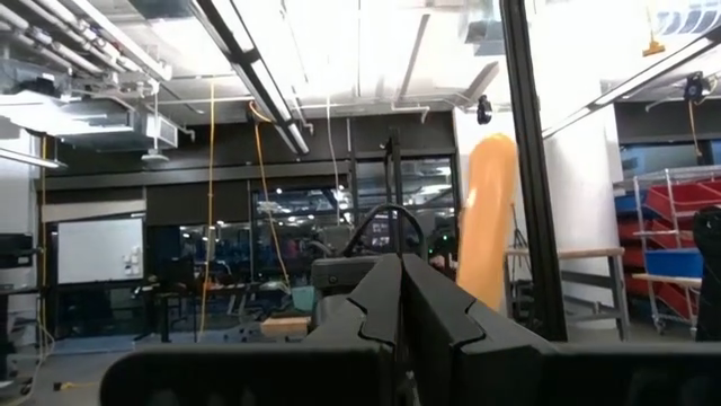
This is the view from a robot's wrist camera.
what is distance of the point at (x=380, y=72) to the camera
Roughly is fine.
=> 4.0 m
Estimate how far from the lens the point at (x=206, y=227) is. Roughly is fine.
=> 4.6 m
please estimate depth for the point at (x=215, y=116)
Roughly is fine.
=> 4.5 m
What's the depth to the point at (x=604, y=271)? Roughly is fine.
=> 3.7 m
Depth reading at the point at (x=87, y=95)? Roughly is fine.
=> 3.2 m
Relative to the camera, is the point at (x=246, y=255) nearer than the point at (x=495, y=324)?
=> No
